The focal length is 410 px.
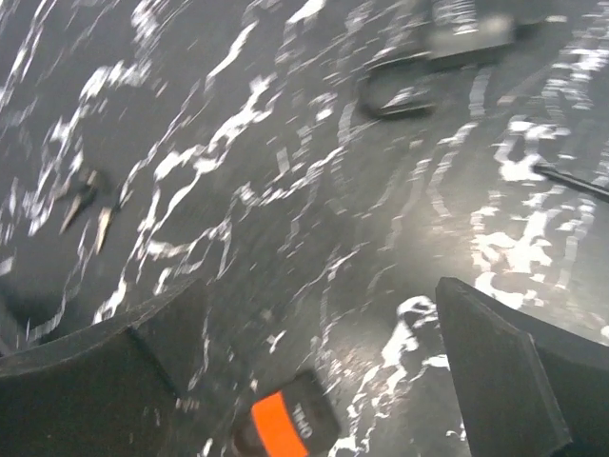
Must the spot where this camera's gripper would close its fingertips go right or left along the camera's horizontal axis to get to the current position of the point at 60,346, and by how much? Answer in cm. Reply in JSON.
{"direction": "left", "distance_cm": 5.1}

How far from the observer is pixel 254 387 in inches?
11.34

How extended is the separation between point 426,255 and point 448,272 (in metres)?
0.017

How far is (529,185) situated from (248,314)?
20.6cm

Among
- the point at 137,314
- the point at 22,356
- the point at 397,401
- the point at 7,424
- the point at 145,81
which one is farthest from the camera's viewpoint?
the point at 145,81

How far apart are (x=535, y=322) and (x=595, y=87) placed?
226 millimetres

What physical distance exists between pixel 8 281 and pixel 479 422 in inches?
15.57

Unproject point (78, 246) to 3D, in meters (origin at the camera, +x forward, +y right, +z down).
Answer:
(0.346, -0.184, 0.015)

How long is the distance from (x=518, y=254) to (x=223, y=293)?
0.661ft

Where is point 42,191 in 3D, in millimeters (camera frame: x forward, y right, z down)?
(363, -224, -31)

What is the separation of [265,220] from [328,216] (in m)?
0.047

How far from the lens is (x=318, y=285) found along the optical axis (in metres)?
0.283

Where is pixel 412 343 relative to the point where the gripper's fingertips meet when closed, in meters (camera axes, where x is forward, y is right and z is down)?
(0.111, 0.069, 0.055)

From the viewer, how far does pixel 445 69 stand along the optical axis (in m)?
0.274

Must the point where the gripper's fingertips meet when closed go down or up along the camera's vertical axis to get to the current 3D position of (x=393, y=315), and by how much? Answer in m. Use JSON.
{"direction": "down", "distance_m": 0.038}

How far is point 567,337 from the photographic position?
8.4 centimetres

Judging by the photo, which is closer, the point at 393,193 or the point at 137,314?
the point at 137,314

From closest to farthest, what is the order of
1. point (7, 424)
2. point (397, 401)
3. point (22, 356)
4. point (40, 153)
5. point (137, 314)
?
point (7, 424)
point (22, 356)
point (137, 314)
point (397, 401)
point (40, 153)

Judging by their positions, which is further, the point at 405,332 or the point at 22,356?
the point at 405,332

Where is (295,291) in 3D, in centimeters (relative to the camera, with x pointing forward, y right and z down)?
(28.7, -0.6, 4.4)

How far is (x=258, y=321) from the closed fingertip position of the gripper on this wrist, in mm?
154

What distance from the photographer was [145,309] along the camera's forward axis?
11.1cm

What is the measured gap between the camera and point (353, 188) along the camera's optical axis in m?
0.283

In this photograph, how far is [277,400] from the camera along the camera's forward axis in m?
0.262

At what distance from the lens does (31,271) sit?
357 millimetres

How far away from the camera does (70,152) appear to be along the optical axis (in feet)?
1.178

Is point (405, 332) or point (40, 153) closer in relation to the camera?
point (405, 332)
